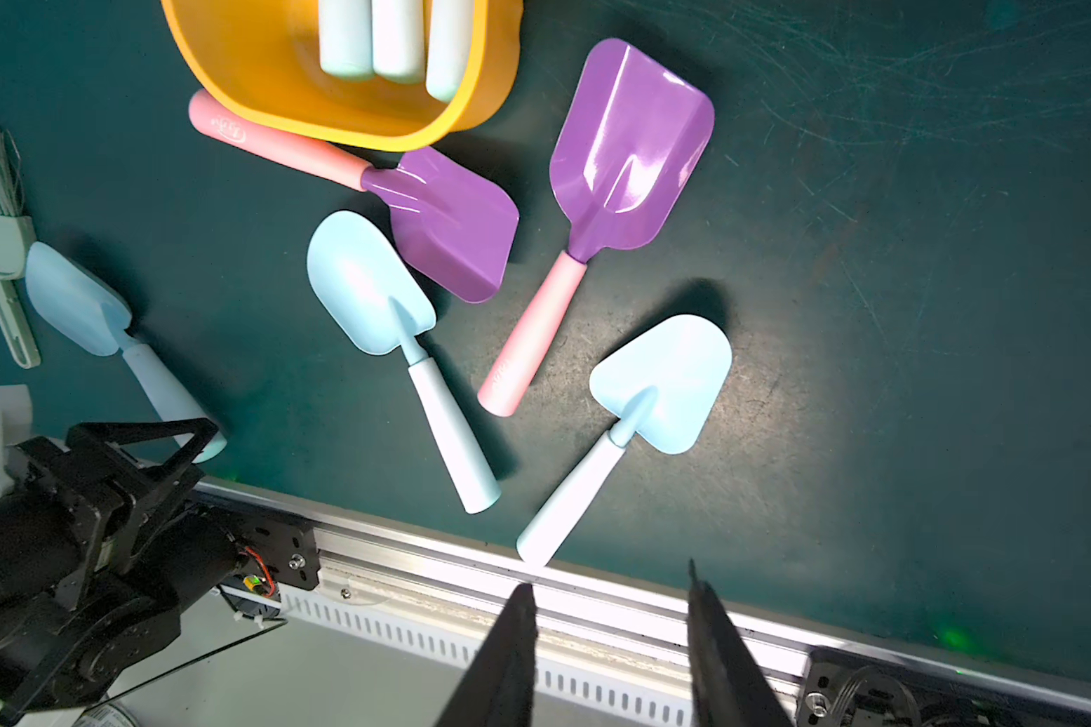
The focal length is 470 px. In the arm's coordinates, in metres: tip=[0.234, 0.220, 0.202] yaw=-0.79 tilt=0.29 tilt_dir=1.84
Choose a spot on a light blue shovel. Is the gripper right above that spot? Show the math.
Light blue shovel: pixel (659, 380)
Spot straight below the gripper: (685, 345)
Gap right in the image ≈ -0.013 m
Gap up in the image ≈ -0.023 m
Image right, in the arm's axes = (cos(yaw), sin(yaw)) = (cos(-0.79), sin(-0.79)) = (0.704, -0.710)
Image up, in the arm's axes = (-sin(yaw), cos(yaw)) = (0.710, 0.704)
Move = gap right × image right + gap up × image up = -0.013 × (0.704, -0.710) + (-0.023) × (0.710, 0.704) = (-0.025, -0.007) m
Target = tip + move = (0.234, 0.220) + (-0.025, -0.007) = (0.209, 0.213) m
Length of the move = √((-0.025)² + (-0.007)²) = 0.026 m
Lined up (within 0.02 m)? 0.026 ≥ 0.02, so no
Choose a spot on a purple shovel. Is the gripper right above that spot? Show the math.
Purple shovel: pixel (454, 217)
Spot straight below the gripper: (685, 345)
Gap right in the image ≈ -0.135 m
Gap up in the image ≈ 0.060 m
Image right, in the arm's axes = (cos(yaw), sin(yaw)) = (cos(-0.79), sin(-0.79)) = (0.704, -0.710)
Image up, in the arm's axes = (-sin(yaw), cos(yaw)) = (0.710, 0.704)
Move = gap right × image right + gap up × image up = -0.135 × (0.704, -0.710) + 0.060 × (0.710, 0.704) = (-0.052, 0.138) m
Target = tip + move = (0.234, 0.220) + (-0.052, 0.138) = (0.182, 0.358) m
Length of the move = √((-0.052)² + 0.138²) = 0.147 m
Lined up (within 0.02 m)? 0.147 ≥ 0.02, so no
